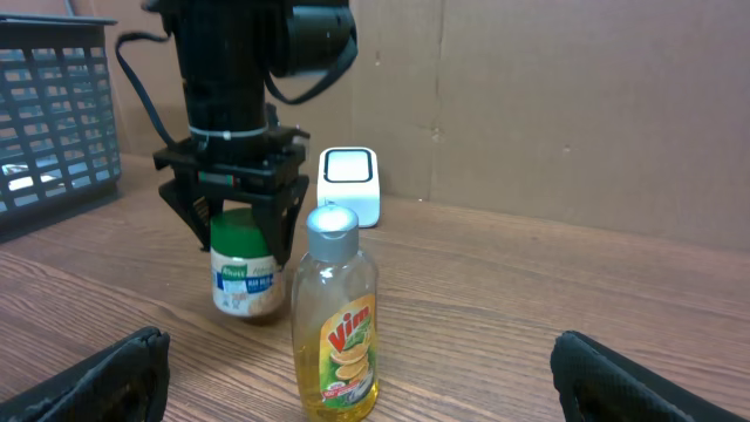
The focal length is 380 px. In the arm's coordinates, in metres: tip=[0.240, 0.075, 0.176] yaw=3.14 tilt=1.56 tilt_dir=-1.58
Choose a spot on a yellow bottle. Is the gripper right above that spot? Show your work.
Yellow bottle: at (334, 321)
Spot straight below the gripper: below the image
Gap right in the image ~ -0.022 m
Gap up in the image ~ 0.110 m
Image right, in the arm's axes = (cos(yaw), sin(yaw)) = (cos(3.14), sin(3.14)) = (-1.000, 0.002)
Image up, in the arm's axes = (-sin(yaw), cos(yaw)) = (-0.002, -1.000)
Move = gap right * image right + gap up * image up = -0.022 * (-1.000, 0.002) + 0.110 * (-0.002, -1.000) = (0.022, -0.110) m
Target = tip + move = (0.240, 0.075) + (0.022, -0.110) = (0.262, -0.035) m
Length of the move = sqrt(0.022**2 + (-0.110)**2) = 0.112 m
Lined up (within 0.02 m)? 0.112 >= 0.02, so no
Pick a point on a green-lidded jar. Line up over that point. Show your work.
Green-lidded jar: at (246, 270)
Spot straight below the gripper: below the image
Gap right in the image ~ -0.104 m
Gap up in the image ~ 0.196 m
Image right, in the arm's axes = (cos(yaw), sin(yaw)) = (cos(3.14), sin(3.14)) = (-1.000, 0.002)
Image up, in the arm's axes = (-sin(yaw), cos(yaw)) = (-0.002, -1.000)
Move = gap right * image right + gap up * image up = -0.104 * (-1.000, 0.002) + 0.196 * (-0.002, -1.000) = (0.104, -0.196) m
Target = tip + move = (0.240, 0.075) + (0.104, -0.196) = (0.344, -0.121) m
Length of the move = sqrt(0.104**2 + (-0.196)**2) = 0.222 m
Already lined up (within 0.02 m)? 0.222 >= 0.02, so no
